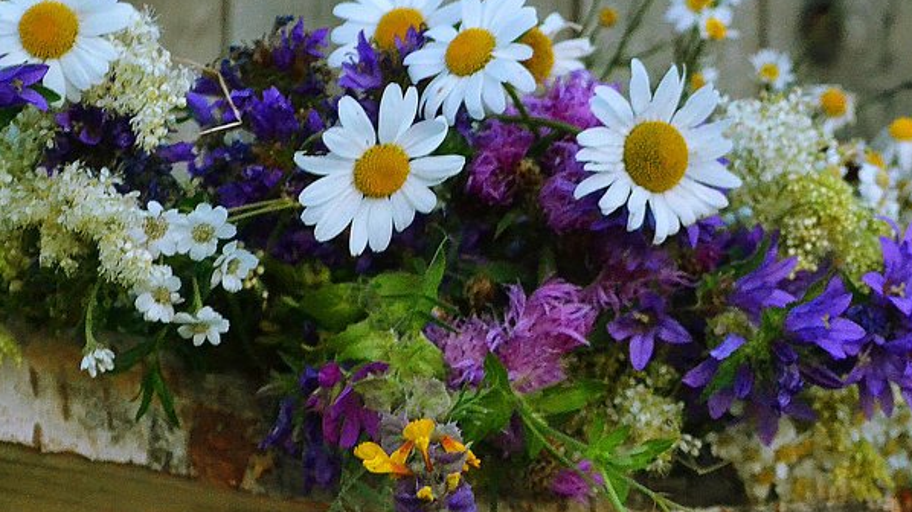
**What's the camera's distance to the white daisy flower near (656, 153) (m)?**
About 0.793 m

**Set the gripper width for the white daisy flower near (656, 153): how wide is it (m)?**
About 0.049 m

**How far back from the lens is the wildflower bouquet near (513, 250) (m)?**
About 0.845 m

